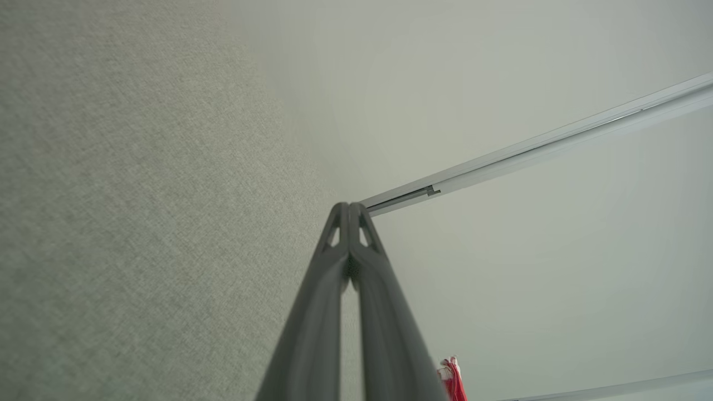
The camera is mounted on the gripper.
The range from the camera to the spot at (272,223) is 10 inches.
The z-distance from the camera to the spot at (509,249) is 27 inches.
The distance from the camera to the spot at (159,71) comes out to 8 inches.
